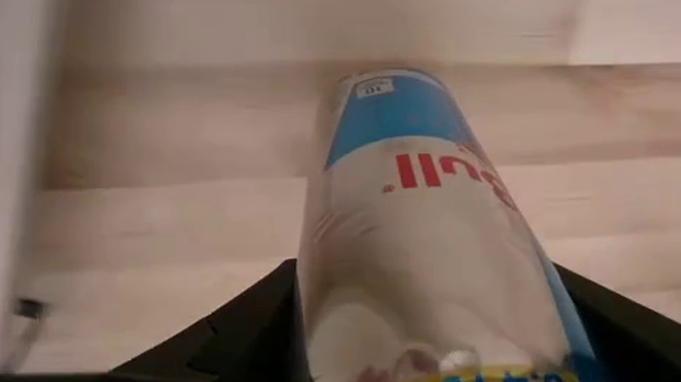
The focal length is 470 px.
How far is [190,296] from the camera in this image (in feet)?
0.808

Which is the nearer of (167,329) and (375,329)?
(375,329)

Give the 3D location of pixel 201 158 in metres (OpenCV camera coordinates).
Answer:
(-0.057, -0.013, 0.199)

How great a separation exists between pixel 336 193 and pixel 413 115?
0.107ft

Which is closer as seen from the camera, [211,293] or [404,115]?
[404,115]

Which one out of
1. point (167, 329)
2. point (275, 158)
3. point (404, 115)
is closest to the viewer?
point (404, 115)

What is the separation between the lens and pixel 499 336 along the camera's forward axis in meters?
0.060

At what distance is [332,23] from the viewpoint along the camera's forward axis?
168 mm

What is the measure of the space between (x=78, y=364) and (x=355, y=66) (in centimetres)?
23.4

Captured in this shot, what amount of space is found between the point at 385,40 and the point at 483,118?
0.174 ft

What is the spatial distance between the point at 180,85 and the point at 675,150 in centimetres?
21.6

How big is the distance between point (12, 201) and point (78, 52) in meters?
0.056

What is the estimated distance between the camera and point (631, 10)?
0.166 meters

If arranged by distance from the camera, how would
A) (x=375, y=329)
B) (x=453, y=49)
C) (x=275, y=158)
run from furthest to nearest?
(x=275, y=158) > (x=453, y=49) > (x=375, y=329)

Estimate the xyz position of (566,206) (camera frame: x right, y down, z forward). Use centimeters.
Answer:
(11.0, 0.7, 21.8)

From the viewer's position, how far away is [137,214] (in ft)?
0.704

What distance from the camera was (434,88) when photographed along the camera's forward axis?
14.9 centimetres

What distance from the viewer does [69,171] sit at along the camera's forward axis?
0.201 metres

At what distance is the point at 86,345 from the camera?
265 millimetres

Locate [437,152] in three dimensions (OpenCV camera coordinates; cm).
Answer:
(2.1, -0.8, 9.8)

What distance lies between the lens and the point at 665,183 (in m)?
0.211

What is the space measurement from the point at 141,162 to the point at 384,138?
0.131m

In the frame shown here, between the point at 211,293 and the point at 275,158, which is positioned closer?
the point at 275,158
